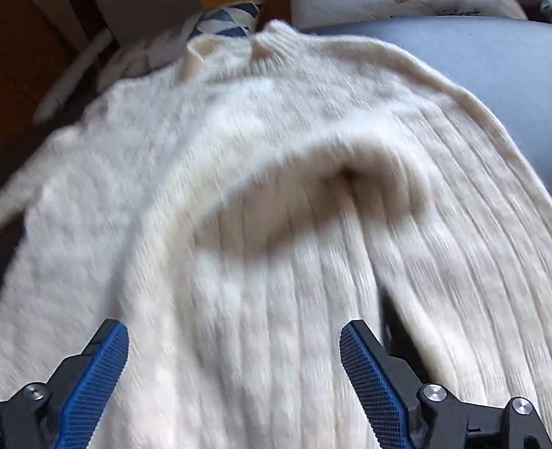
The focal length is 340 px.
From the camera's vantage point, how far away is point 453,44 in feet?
0.858

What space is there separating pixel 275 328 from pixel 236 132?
158mm

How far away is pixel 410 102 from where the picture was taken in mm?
238

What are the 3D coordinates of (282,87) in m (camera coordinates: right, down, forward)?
(0.008, -0.123, 0.285)

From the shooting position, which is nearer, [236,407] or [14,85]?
[236,407]

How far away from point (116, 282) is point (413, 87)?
0.931ft

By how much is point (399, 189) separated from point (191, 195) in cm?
13.3

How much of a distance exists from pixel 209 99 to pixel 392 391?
306 mm

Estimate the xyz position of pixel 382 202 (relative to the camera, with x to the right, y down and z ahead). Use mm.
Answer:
(62, -13, 190)

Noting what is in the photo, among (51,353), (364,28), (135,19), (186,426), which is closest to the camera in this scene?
(186,426)

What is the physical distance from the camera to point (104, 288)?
0.230 m

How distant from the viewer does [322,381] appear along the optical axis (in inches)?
5.93

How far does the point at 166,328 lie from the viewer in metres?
0.180

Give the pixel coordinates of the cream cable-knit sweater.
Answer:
(287, 231)

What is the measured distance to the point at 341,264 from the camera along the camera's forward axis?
180 millimetres

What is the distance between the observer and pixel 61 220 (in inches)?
11.62

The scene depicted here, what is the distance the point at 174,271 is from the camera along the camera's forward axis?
0.198m

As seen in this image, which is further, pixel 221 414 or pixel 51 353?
pixel 51 353
